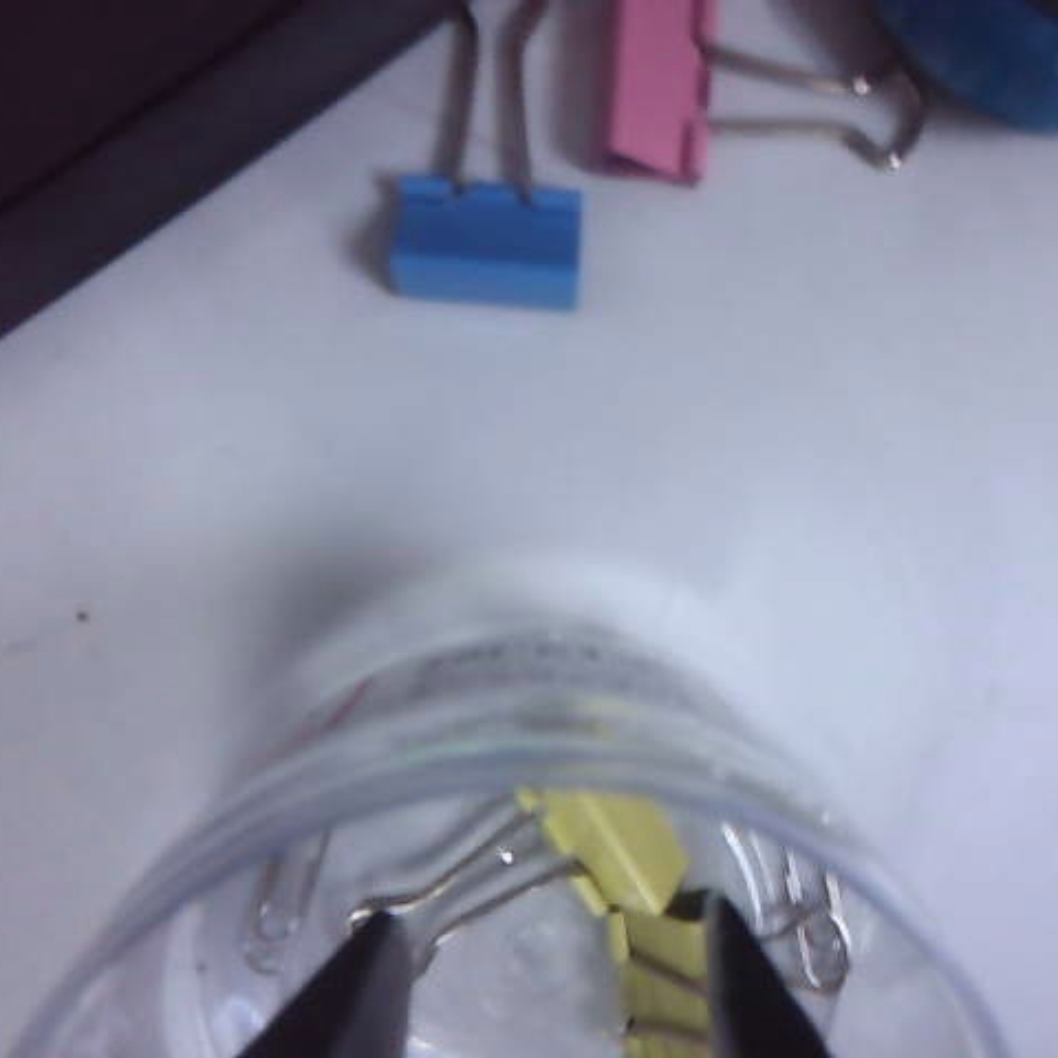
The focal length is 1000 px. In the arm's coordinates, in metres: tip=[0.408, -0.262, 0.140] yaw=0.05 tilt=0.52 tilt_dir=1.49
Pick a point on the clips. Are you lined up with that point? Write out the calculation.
Clips: pixel (620, 849)
Where the gripper would land: (564, 794)
Offset right in the picture ≈ 0.009 m
Offset up in the picture ≈ -0.007 m
Picture right, in the arm's axes = (cos(yaw), sin(yaw)) = (cos(0.05), sin(0.05)) = (0.999, 0.050)
Picture up, in the arm's axes = (-sin(yaw), cos(yaw)) = (-0.050, 0.999)
Move = offset right × picture right + offset up × picture up = 0.009 × (0.999, 0.050) + (-0.007) × (-0.050, 0.999) = (0.009, -0.007) m
Target = tip + move = (0.408, -0.262) + (0.009, -0.007) = (0.417, -0.269) m
Distance to move = √(0.009² + (-0.007)²) = 0.011 m
Lined up (within 0.02 m)? 0.011 < 0.02, so yes
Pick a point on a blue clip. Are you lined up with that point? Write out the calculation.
Blue clip: pixel (488, 241)
Where the gripper would land: (564, 794)
Offset right in the picture ≈ -0.012 m
Offset up in the picture ≈ 0.078 m
Picture right, in the arm's axes = (cos(yaw), sin(yaw)) = (cos(0.05), sin(0.05)) = (0.999, 0.050)
Picture up, in the arm's axes = (-sin(yaw), cos(yaw)) = (-0.050, 0.999)
Move = offset right × picture right + offset up × picture up = -0.012 × (0.999, 0.050) + 0.078 × (-0.050, 0.999) = (-0.016, 0.077) m
Target = tip + move = (0.408, -0.262) + (-0.016, 0.077) = (0.392, -0.185) m
Distance to move = √((-0.016)² + 0.077²) = 0.079 m
Lined up (within 0.02 m)? 0.079 ≥ 0.02, so no
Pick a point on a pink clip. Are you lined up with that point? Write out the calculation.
Pink clip: pixel (662, 89)
Where the gripper would land: (564, 794)
Offset right in the picture ≈ 0.012 m
Offset up in the picture ≈ 0.101 m
Picture right, in the arm's axes = (cos(yaw), sin(yaw)) = (cos(0.05), sin(0.05)) = (0.999, 0.050)
Picture up, in the arm's axes = (-sin(yaw), cos(yaw)) = (-0.050, 0.999)
Move = offset right × picture right + offset up × picture up = 0.012 × (0.999, 0.050) + 0.101 × (-0.050, 0.999) = (0.007, 0.101) m
Target = tip + move = (0.408, -0.262) + (0.007, 0.101) = (0.415, -0.161) m
Distance to move = √(0.007² + 0.101²) = 0.101 m
Lined up (within 0.02 m)? 0.101 ≥ 0.02, so no
